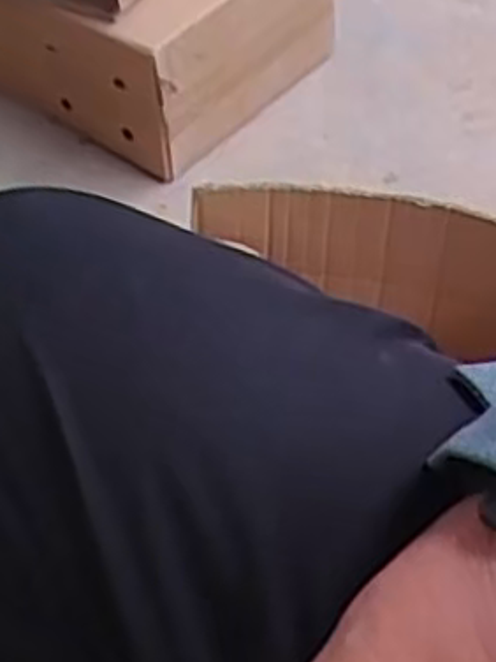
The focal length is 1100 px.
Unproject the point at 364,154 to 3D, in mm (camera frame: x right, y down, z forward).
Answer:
(116, -176, 1082)

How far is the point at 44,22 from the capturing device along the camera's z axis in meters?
1.01

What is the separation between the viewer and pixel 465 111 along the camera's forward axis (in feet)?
3.71

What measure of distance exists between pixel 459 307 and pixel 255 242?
14.2 centimetres

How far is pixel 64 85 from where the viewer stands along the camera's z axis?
105.5 cm

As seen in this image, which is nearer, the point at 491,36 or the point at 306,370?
the point at 306,370

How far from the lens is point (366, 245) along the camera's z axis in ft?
2.32

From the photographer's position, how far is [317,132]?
111.0 centimetres

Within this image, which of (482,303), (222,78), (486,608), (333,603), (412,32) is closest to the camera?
(486,608)

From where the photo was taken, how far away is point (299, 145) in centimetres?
111.5

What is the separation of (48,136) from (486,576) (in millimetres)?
921

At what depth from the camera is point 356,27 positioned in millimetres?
1183

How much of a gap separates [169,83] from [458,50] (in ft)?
1.28

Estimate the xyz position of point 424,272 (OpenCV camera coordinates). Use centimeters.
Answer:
(11.5, -3.8, 70.8)

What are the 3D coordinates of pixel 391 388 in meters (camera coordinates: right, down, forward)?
(0.045, 0.018, 0.342)

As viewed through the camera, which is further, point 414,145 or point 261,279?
point 414,145

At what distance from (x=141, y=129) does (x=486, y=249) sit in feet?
1.46

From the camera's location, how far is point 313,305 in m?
0.35

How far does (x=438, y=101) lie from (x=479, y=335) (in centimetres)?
48.3

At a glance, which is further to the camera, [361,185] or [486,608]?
[361,185]

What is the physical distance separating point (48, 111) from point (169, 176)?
15.5cm

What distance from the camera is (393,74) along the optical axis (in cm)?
116.2

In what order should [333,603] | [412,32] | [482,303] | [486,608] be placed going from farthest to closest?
[412,32] > [482,303] > [333,603] > [486,608]
